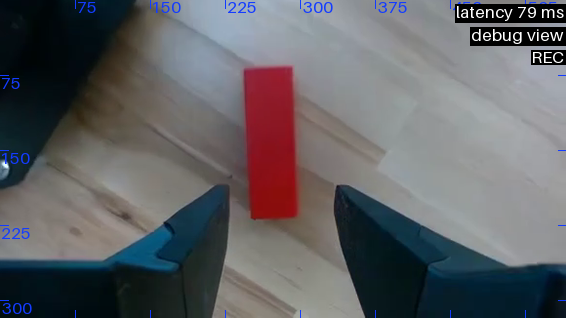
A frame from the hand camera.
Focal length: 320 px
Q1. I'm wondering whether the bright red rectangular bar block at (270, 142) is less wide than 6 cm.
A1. yes

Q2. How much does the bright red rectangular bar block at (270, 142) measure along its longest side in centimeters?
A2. 7.6

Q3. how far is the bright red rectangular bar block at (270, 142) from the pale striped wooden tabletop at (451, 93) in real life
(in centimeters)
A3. 10.3

